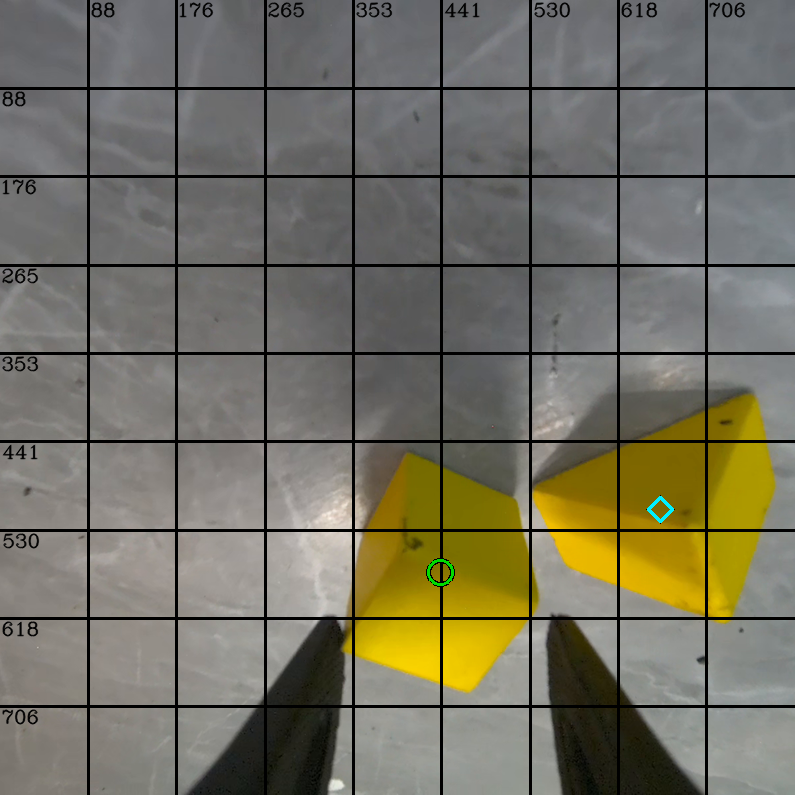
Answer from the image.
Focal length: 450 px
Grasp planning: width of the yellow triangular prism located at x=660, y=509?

I'd estimate 4.8cm.

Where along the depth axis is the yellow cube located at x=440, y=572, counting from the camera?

8.2cm or so.

